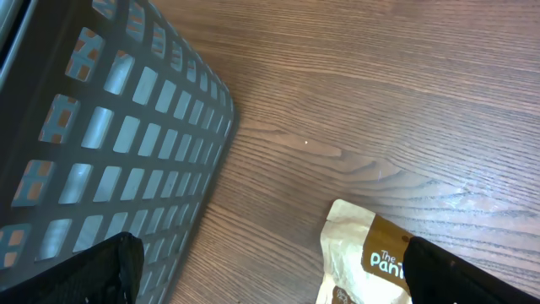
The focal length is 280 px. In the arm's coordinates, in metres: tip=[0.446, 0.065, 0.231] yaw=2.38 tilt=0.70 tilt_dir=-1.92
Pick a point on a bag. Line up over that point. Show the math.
Bag: pixel (371, 253)
Spot straight below the gripper: (331, 218)
Error right in the image ≈ 0.038 m
Error up in the image ≈ -0.030 m
Image right, in the arm's axes = (cos(yaw), sin(yaw)) = (cos(2.38), sin(2.38)) = (-0.724, 0.690)
Image up, in the arm's axes = (-sin(yaw), cos(yaw)) = (-0.690, -0.724)
Move = error right × image right + error up × image up = 0.038 × (-0.724, 0.690) + (-0.030) × (-0.690, -0.724) = (-0.007, 0.048) m
Target = tip + move = (0.446, 0.065) + (-0.007, 0.048) = (0.439, 0.113) m
Length of the move = √((-0.007)² + 0.048²) = 0.049 m
Lined up already (within 0.02 m)? 0.049 ≥ 0.02, so no
